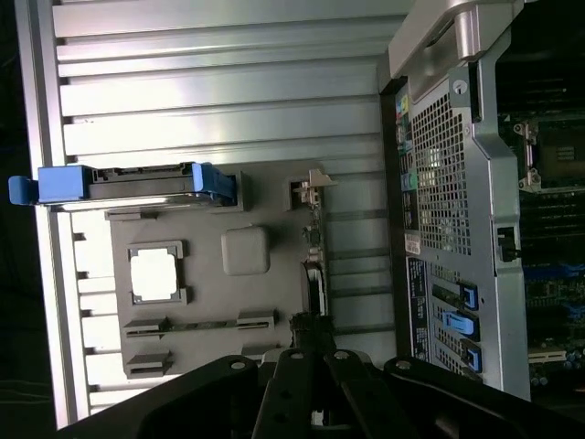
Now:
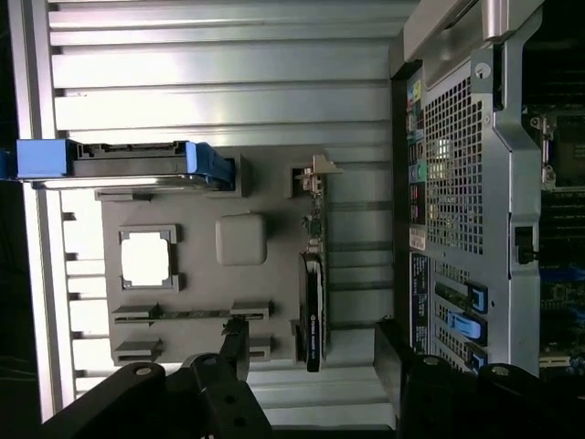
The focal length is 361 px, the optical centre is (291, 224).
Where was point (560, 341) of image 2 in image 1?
[556, 337]
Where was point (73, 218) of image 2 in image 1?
[83, 238]
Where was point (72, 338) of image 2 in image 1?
[85, 354]
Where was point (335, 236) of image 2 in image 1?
[335, 245]
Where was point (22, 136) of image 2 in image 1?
[34, 162]
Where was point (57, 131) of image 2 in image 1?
[66, 156]
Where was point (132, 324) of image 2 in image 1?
[143, 337]
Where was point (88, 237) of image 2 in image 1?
[98, 255]
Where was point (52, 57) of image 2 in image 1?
[60, 87]
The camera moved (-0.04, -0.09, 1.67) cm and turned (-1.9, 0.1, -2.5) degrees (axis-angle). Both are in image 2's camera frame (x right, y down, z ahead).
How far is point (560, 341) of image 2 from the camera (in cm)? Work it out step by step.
Same point in image 1: (556, 337)
Lens distortion: small
With the camera's turn undone = (556, 337) rotated by (1.9, -0.1, 2.5) degrees = (547, 335)
Parallax in x = 547 - 560 = -13 px
Pixels from centre = 547 - 291 = 256 px
Depth = (focal length × move right - pixels from centre × move ahead) / parallax = (361 × (-0.04) - 256 × 1.67) / (-13) = (-14.44 - 427.52) / (-13) = -441.96 / (-13) = 34.0 cm
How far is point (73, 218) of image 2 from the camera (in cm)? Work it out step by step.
Same point in image 1: (83, 238)
Lens distortion: small
With the camera's turn undone = (83, 238) rotated by (1.9, -0.1, 2.5) degrees = (82, 217)
Parallax in x = 82 - 73 = 9 px, too small to triangulate
Estimated depth ≈ 35.7 cm
